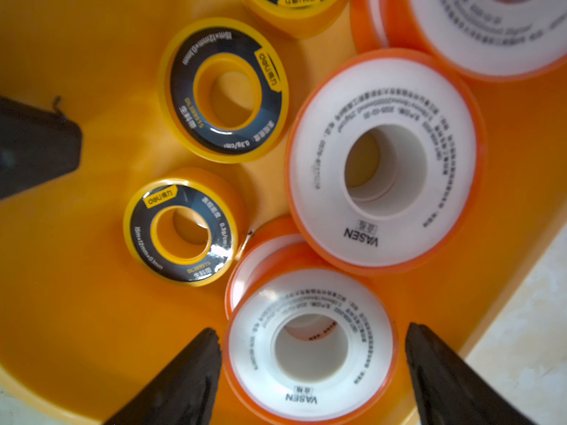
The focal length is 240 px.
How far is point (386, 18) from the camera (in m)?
0.086
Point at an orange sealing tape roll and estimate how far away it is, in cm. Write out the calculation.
Position in the image: (318, 381)
Edge pixels: (240, 302), (380, 396)
Apparent size = √((380 - 240)² + (396 - 302)²) = 169 px
True size ≈ 7.1 cm
Distance = focal length × true size / apparent size = 240 × 7.1 / 169 = 10.1 cm
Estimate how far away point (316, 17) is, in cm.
10.4
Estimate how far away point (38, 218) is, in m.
0.092
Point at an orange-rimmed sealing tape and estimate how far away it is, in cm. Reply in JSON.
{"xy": [501, 39], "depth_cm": 7.6}
